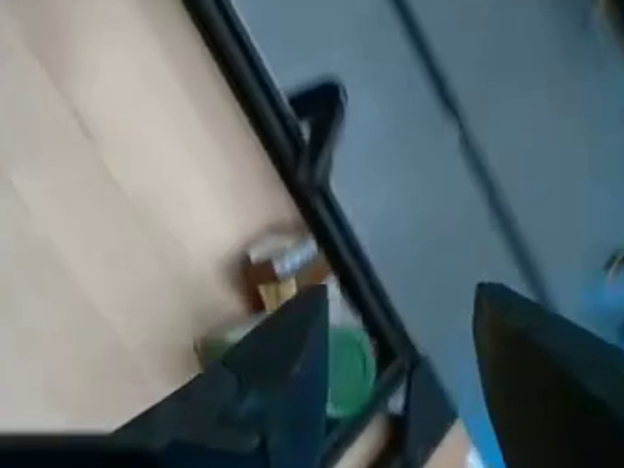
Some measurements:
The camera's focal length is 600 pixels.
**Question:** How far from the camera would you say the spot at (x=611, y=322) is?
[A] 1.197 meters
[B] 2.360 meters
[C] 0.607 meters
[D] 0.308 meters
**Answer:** B

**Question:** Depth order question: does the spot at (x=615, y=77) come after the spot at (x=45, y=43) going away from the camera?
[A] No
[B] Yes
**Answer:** B

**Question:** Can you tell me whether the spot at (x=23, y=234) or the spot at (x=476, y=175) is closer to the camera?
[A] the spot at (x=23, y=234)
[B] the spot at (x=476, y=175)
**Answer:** A

